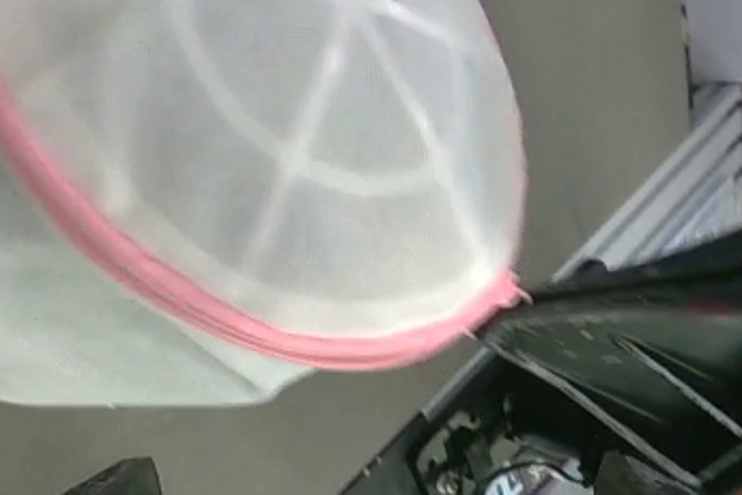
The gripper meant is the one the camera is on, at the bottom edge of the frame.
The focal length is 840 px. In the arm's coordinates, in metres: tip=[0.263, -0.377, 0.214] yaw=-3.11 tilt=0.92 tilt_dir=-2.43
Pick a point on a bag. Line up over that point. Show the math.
Bag: pixel (209, 134)
Going straight down, the gripper lands at: (118, 363)
Error right in the picture ≈ 0.012 m
Error up in the picture ≈ 0.056 m
Picture right, in the arm's axes = (cos(yaw), sin(yaw)) = (cos(-3.11), sin(-3.11)) = (-1.000, -0.032)
Picture up, in the arm's axes = (-sin(yaw), cos(yaw)) = (0.032, -1.000)
Move = error right · picture right + error up · picture up = 0.012 · (-1.000, -0.032) + 0.056 · (0.032, -1.000) = (-0.010, -0.056) m
New position = tip + move = (0.263, -0.377) + (-0.010, -0.056) = (0.253, -0.433) m
Distance to move = √((-0.010)² + (-0.056)²) = 0.057 m
Lined up to begin with (within 0.02 m)? 0.057 ≥ 0.02, so no
